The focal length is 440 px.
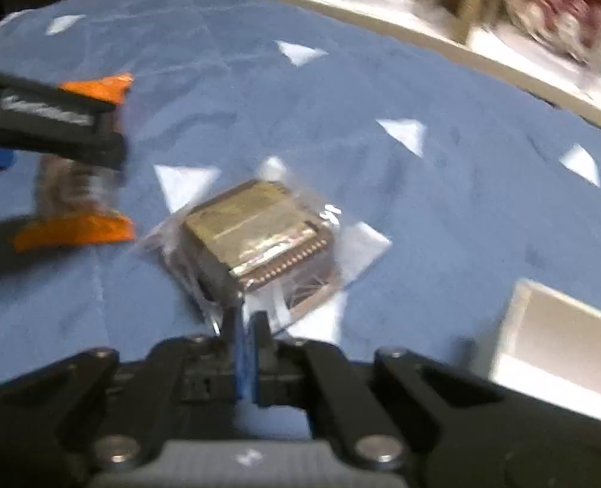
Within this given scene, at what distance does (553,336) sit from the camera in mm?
205

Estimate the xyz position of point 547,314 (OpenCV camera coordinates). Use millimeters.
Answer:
(127, 37, 200)

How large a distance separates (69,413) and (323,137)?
9.65 inches

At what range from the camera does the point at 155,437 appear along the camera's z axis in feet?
0.195

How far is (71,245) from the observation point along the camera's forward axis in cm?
20.6

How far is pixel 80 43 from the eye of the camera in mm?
309

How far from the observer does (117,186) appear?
0.759 feet

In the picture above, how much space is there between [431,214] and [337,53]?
173 millimetres

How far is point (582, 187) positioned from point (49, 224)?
0.371 m

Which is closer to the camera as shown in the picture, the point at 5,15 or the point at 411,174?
the point at 411,174

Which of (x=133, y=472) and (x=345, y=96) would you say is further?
(x=345, y=96)

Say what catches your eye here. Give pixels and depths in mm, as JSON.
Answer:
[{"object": "white box", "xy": [594, 350], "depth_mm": 198}, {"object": "quilt", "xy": [427, 171], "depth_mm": 280}]

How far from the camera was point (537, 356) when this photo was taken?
8.39 inches

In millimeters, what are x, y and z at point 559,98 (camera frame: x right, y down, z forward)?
(274, -145, 387)

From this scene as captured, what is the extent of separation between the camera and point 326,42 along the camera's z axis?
35.5cm

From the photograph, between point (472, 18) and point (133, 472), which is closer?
point (133, 472)

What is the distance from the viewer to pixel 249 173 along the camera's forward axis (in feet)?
0.828

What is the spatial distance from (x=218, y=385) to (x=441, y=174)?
0.745 feet
